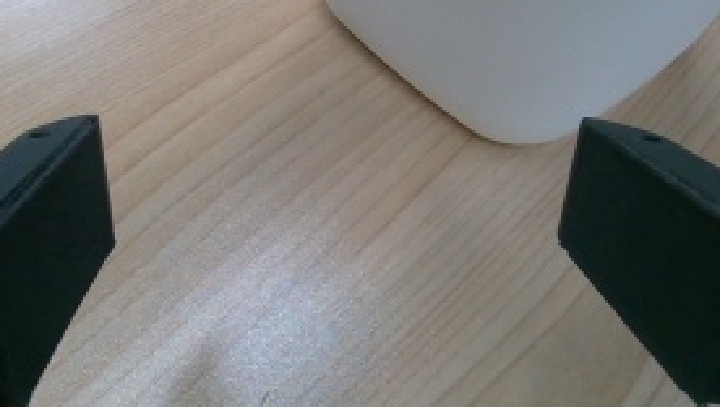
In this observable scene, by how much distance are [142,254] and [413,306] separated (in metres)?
0.07

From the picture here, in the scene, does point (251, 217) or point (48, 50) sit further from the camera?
point (48, 50)

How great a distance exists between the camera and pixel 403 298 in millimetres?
142

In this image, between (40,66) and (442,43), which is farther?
(40,66)

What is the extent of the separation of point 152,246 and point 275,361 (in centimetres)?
4.4

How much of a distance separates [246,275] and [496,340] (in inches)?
2.44

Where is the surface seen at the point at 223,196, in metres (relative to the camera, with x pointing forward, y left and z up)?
(0.153, 0.038, 0.002)

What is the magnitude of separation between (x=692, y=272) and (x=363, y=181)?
91mm

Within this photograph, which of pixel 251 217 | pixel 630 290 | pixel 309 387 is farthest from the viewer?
pixel 251 217

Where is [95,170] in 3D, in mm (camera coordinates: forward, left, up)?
(94, 46, 6)

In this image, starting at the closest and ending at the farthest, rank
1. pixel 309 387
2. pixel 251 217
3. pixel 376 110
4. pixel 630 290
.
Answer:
1. pixel 630 290
2. pixel 309 387
3. pixel 251 217
4. pixel 376 110

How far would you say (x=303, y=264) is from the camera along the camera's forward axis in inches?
5.68

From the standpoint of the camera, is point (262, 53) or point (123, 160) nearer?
point (123, 160)

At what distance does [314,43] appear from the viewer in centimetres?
18.6

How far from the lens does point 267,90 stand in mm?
174

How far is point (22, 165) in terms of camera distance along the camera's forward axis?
0.252 ft

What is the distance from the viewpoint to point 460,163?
165mm

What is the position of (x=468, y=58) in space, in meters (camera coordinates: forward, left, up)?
(0.146, -0.027, 0.037)

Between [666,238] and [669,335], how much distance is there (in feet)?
0.04

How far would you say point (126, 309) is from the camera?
13.4 centimetres

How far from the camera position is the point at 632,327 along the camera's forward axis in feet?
0.30

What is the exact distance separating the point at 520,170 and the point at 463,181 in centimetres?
1.7

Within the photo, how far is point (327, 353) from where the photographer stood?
13.3 cm
